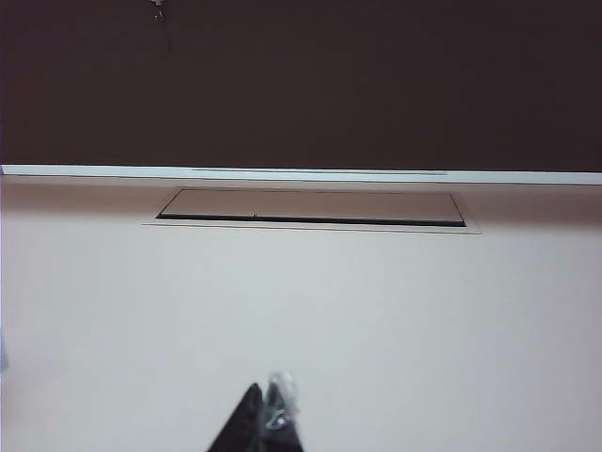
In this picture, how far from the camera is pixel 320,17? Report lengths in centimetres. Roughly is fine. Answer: Close to 51 centimetres.
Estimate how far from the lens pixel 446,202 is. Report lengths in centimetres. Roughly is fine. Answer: It's 54 centimetres away.
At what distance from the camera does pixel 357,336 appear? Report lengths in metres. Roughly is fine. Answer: Roughly 0.33 metres.
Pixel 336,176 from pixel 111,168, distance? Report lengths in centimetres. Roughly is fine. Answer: I'd say 34 centimetres.
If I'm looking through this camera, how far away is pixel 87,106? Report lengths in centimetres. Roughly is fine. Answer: Pixel 87,106 sits about 59 centimetres away.
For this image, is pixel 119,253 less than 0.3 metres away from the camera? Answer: No.
